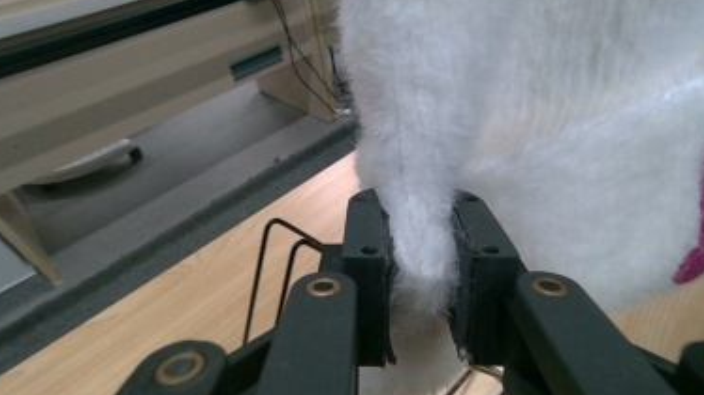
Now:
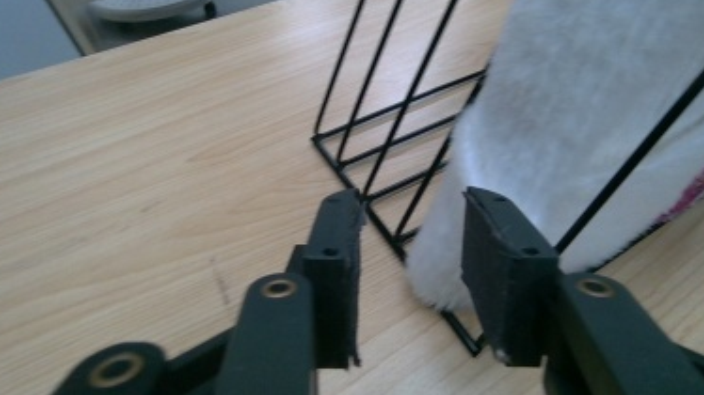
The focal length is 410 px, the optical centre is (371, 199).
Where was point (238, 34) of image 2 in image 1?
[154, 312]
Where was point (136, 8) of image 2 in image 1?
[59, 170]
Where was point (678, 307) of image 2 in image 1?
out of view
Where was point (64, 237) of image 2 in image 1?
out of view
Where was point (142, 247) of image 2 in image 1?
out of view
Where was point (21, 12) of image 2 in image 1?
out of view
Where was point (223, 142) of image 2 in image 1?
out of view
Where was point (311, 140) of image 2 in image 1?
out of view
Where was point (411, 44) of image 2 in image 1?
hidden
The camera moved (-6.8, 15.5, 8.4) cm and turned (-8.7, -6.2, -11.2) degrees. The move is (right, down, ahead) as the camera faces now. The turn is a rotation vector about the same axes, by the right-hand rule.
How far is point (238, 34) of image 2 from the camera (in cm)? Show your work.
In image 1: (154, 312)
Lens distortion: small
Without the rotation = (154, 312) rotated by (8.7, 6.2, 11.2) degrees = (201, 207)
Disparity in y = 207 - 34 = 173 px
Pixels from centre = 207 - 199 = 8 px
Depth = (focal length * move down - pixels from centre * move ahead) / disparity = (410 * 15.5 - 8 * 8.4) / 173 = (6355 - 67.2) / 173 = 6287.8 / 173 = 36.3 cm
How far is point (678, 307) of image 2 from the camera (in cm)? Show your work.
In image 1: out of view, so can't triangulate
Depth: about 18.2 cm
